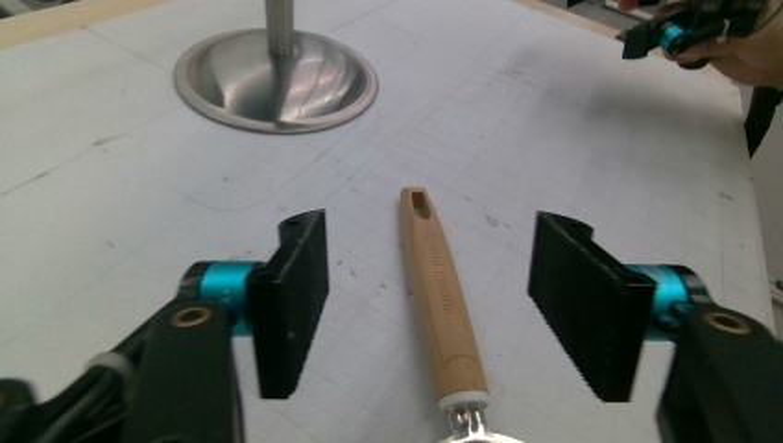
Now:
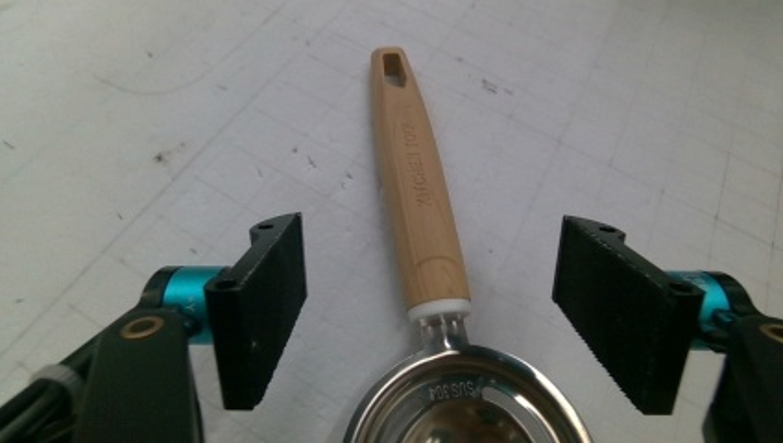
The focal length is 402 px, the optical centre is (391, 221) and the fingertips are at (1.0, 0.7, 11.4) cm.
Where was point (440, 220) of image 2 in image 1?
[462, 326]
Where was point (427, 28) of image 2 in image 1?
[442, 173]
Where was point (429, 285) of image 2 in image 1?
[456, 378]
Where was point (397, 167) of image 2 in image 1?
[427, 280]
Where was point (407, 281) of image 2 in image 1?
[436, 375]
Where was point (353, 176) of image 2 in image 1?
[387, 286]
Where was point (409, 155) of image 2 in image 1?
[435, 273]
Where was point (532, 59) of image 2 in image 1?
[523, 202]
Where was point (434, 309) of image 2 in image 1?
[461, 398]
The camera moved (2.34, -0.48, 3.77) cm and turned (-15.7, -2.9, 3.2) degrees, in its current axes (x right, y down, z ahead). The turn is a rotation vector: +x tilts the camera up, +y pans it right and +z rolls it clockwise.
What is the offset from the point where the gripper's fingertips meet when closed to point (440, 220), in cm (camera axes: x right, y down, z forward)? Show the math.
Match in image 1: (462, 326)
Lens distortion: small
Corrected for the turn = (462, 326) rotated by (15.7, 2.9, -3.2) degrees = (483, 210)
Shift in x = 483 − 440 = 43 px
Pixels from centre = 483 − 391 = 92 px
Depth = (focal length × move right − pixels from centre × move ahead) / shift = (402 × 2.34 − 92 × 3.77) / 43 = (940.68 − 346.84) / 43 = 593.84 / 43 = 13.8 cm
Right of the camera = (x − centre x) × depth / focal length = (440 − 391) × 13.8 / 402 = 1.7 cm
Down from the camera = (y − centre y) × depth / focal length = (220 − 221) × 13.8 / 402 = 0.0 cm
Offset = (right, down, depth) − fingertips = (1.7, 0.0, 13.8) − (1.0, 0.7, 11.4) = (0.7, -0.7, 2.4) cm
Between the fingers? no
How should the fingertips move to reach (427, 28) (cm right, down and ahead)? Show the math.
Match in image 1: (442, 173)
Lens distortion: small
Corrected for the turn = (442, 173) rotated by (15.7, 2.9, -3.2) degrees = (461, 50)
Shift in x = 461 − 427 = 34 px
Pixels from centre = 461 − 391 = 70 px
Depth = (focal length × move right − pixels from centre × move ahead) / shift = (402 × 2.34 − 70 × 3.77) / 34 = (940.68 − 263.9) / 34 = 676.78 / 34 = 19.9 cm
Right of the camera = (x − centre x) × depth / focal length = (427 − 391) × 19.9 / 402 = 1.8 cm
Down from the camera = (y − centre y) × depth / focal length = (28 − 221) × 19.9 / 402 = -9.6 cm
Offset = (right, down, depth) − fingertips = (1.8, -9.6, 19.9) − (1.0, 0.7, 11.4) = (0.8, -10.3, 8.5) cm
Between the fingers? no
